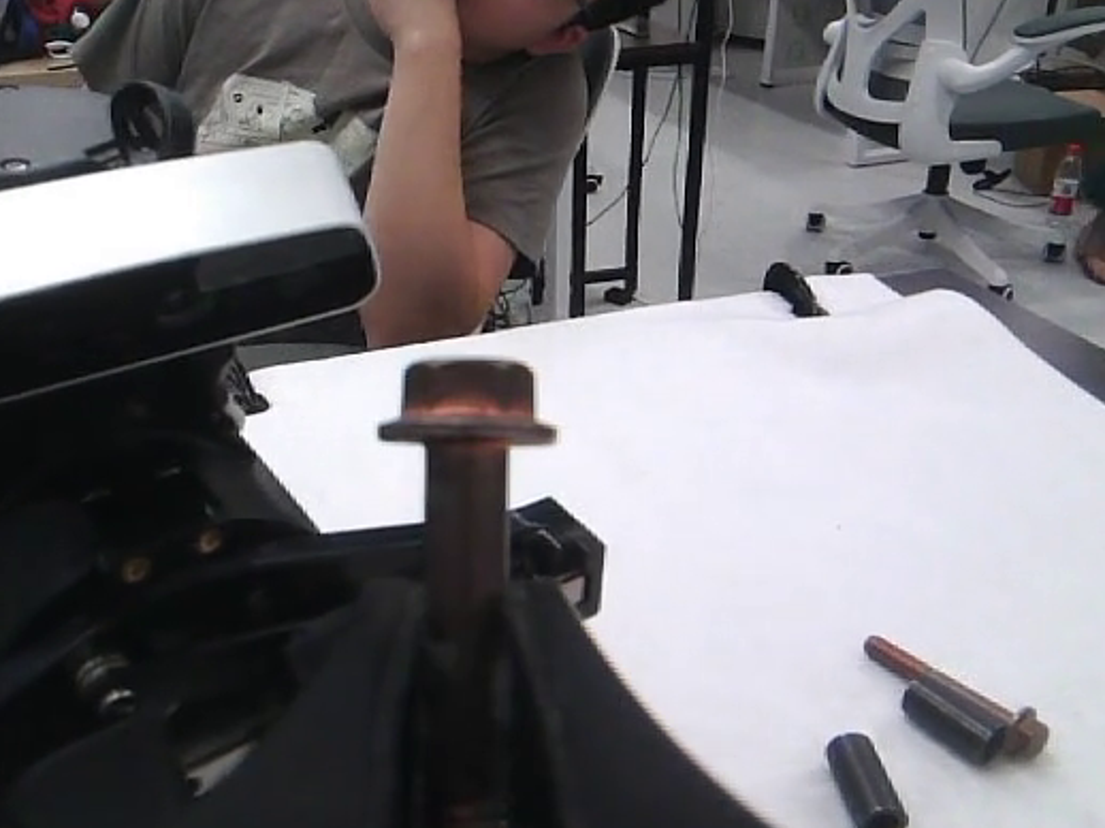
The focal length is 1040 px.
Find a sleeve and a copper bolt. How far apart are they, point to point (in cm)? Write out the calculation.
Sleeve: pixel (519, 148), depth ≈ 85.0 cm
Copper bolt: pixel (1027, 735), depth ≈ 39.0 cm
Gap in the image plane ≈ 35.6 cm
Depth gap = 85.0 - 39.0 = 46.0 cm
Straight-line distance = √(gap in the image plane² + depth gap²) = √(35.6² + 46.0²) = 58.2 cm
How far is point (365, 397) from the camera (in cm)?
65.9
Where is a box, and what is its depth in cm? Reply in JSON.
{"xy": [1035, 165], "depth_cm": 309.2}
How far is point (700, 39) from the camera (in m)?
2.060
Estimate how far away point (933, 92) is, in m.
2.399
